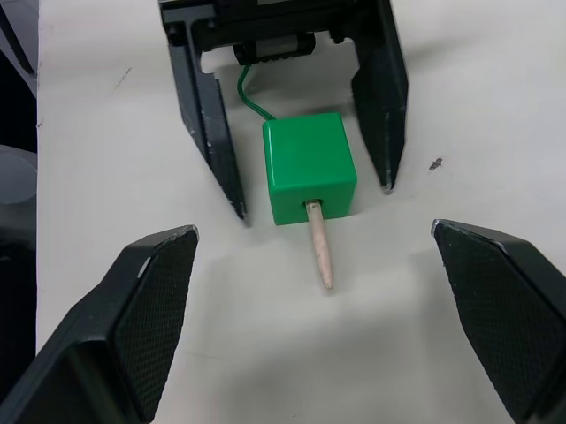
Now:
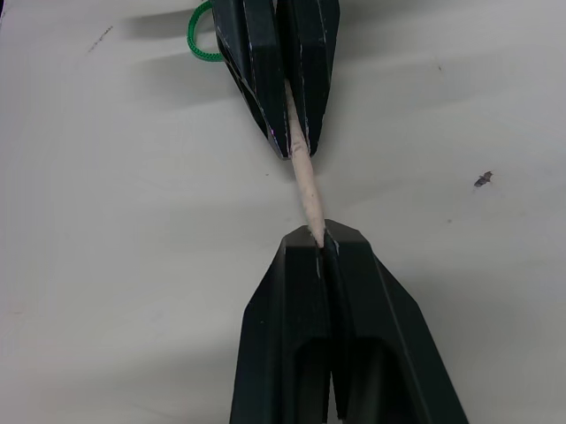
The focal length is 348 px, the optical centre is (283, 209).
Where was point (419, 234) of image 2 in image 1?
[391, 209]
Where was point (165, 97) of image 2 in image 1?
[181, 121]
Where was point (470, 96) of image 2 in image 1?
[422, 103]
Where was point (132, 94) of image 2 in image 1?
[153, 121]
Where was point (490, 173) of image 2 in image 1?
[440, 159]
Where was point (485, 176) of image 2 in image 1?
[437, 161]
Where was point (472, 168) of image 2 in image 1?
[427, 157]
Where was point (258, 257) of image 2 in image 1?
[269, 237]
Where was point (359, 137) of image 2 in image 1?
hidden
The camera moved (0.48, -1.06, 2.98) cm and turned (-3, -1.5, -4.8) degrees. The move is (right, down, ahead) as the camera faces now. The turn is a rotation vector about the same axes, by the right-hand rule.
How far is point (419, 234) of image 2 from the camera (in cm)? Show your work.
Same point in image 1: (391, 209)
Lens distortion: small
Without the rotation = (391, 209) rotated by (3, 1.5, 4.8) degrees = (402, 200)
Shift in y = 200 - 234 = -34 px
Pixels from centre = 200 - 209 = -9 px
Depth = (focal length * move down - pixels from centre * move ahead) / shift = (348 * (-1.06) - (-9) * 2.98) / (-34) = (-368.88 - (-26.82)) / (-34) = -342.06 / (-34) = 10.1 cm
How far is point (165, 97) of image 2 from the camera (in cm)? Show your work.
Same point in image 1: (181, 121)
Lens distortion: small
Without the rotation = (181, 121) rotated by (3, 1.5, 4.8) degrees = (198, 94)
Shift in x = 198 - 165 = 33 px
Pixels from centre = 198 - 283 = -85 px
Depth = (focal length * move right - pixels from centre * move ahead) / shift = (348 * 0.48 - (-85) * 2.98) / 33 = (167.04 - (-253.3)) / 33 = 420.34 / 33 = 12.7 cm
